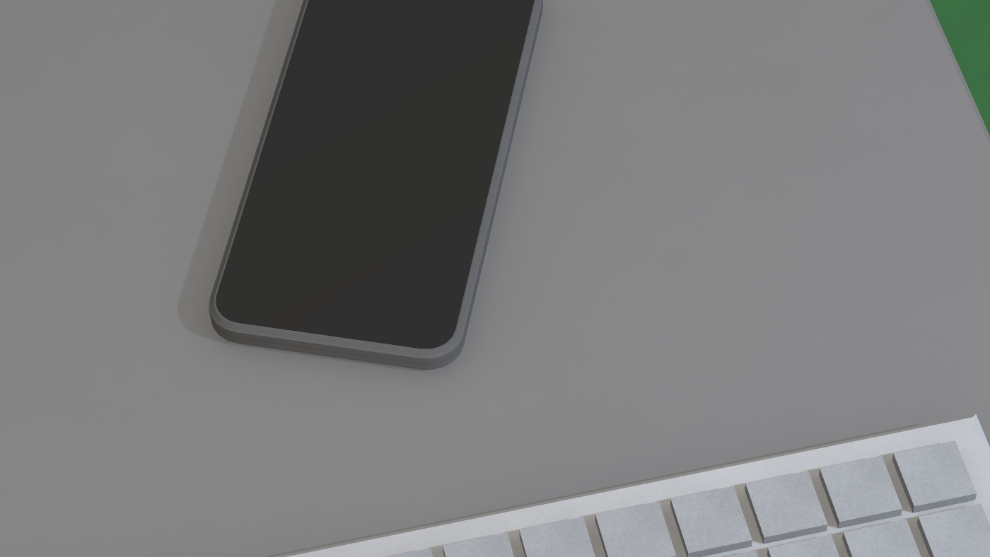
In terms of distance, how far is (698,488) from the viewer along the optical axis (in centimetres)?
64.3

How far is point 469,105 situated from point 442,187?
3.0 centimetres

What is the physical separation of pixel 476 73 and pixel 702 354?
0.361 ft

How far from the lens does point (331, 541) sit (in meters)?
0.65

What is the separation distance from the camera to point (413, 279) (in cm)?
69.1

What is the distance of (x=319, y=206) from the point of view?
70.7 centimetres

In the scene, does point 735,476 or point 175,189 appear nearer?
point 735,476

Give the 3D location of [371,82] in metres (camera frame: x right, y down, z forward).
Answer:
(-0.035, -0.055, 0.734)

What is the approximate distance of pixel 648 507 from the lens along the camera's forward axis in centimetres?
63.7

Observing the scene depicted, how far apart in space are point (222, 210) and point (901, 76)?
0.644ft

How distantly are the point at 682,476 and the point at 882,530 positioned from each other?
0.05 meters

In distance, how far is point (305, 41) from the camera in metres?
0.74

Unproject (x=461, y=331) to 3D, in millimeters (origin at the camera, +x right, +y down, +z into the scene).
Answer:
(-9, 14, 682)

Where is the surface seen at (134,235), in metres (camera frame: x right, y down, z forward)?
(-0.098, -0.012, 0.712)

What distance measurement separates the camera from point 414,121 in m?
0.72

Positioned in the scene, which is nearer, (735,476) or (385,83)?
(735,476)

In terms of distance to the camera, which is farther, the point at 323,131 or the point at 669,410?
the point at 323,131

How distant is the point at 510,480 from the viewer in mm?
662

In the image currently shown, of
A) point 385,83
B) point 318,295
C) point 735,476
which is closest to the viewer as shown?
point 735,476

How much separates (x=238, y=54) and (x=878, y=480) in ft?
0.76

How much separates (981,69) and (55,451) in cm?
122.9

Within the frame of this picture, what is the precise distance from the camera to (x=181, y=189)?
28.43 inches

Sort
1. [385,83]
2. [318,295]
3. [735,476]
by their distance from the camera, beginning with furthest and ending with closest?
1. [385,83]
2. [318,295]
3. [735,476]
